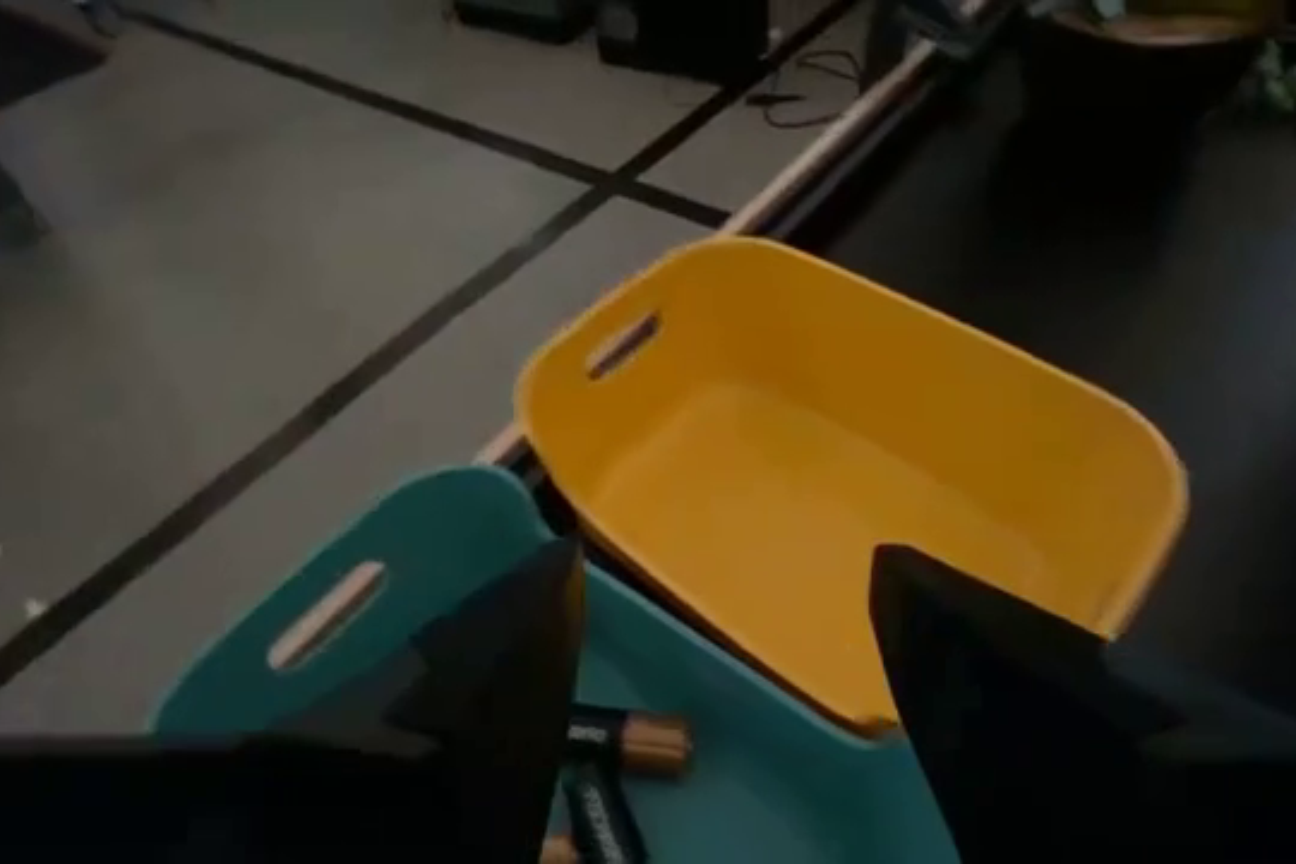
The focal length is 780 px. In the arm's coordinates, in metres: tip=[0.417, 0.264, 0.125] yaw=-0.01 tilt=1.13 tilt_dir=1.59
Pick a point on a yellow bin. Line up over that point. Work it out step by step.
Yellow bin: at (843, 481)
Going straight down, the gripper lands at: (730, 842)
Offset right in the image ≈ 0.045 m
Offset up in the image ≈ 0.106 m
Image right, in the arm's axes = (cos(yaw), sin(yaw)) = (cos(-0.01), sin(-0.01)) = (1.000, -0.010)
Image up, in the arm's axes = (-sin(yaw), cos(yaw)) = (0.010, 1.000)
Move = offset right × image right + offset up × image up = 0.045 × (1.000, -0.010) + 0.106 × (0.010, 1.000) = (0.046, 0.106) m
Target = tip + move = (0.417, 0.264) + (0.046, 0.106) = (0.463, 0.370) m
Length of the move = √(0.046² + 0.106²) = 0.116 m
Lined up before the move (within 0.02 m)? 0.116 ≥ 0.02, so no
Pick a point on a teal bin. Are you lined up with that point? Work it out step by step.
Teal bin: at (337, 649)
Going straight down, the gripper lands at: (730, 842)
Offset right in the image ≈ -0.096 m
Offset up in the image ≈ 0.038 m
Image right, in the arm's axes = (cos(yaw), sin(yaw)) = (cos(-0.01), sin(-0.01)) = (1.000, -0.010)
Image up, in the arm's axes = (-sin(yaw), cos(yaw)) = (0.010, 1.000)
Move = offset right × image right + offset up × image up = -0.096 × (1.000, -0.010) + 0.038 × (0.010, 1.000) = (-0.096, 0.039) m
Target = tip + move = (0.417, 0.264) + (-0.096, 0.039) = (0.321, 0.303) m
Length of the move = √((-0.096)² + 0.039²) = 0.104 m
Lined up (within 0.02 m)? 0.104 ≥ 0.02, so no
